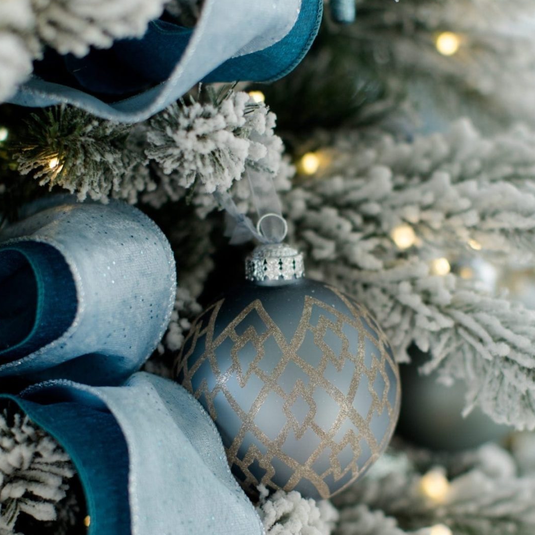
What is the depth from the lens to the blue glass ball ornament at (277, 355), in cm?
37.1
